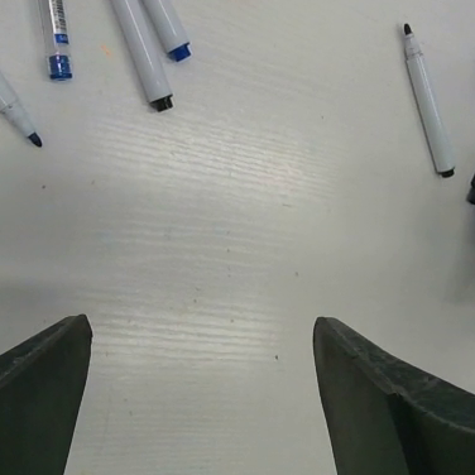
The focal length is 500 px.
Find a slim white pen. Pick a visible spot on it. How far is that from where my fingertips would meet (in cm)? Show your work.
Where the fingertips would meet: at (201, 326), depth ≈ 14.9 cm
Slim white pen: at (423, 91), depth ≈ 26.8 cm
Ahead = object depth - fingertip depth = 26.8 - 14.9 = 11.9 cm
Right of the fingertips ≈ 11.7 cm
Down from the fingertips ≈ -11.5 cm
Straight-line distance = √(ahead² + right² + down²) = √(11.9² + 11.7² + (-11.5)²) = 20.3 cm
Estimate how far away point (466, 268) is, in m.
0.317
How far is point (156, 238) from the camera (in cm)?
21.7
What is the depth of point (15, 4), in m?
0.176
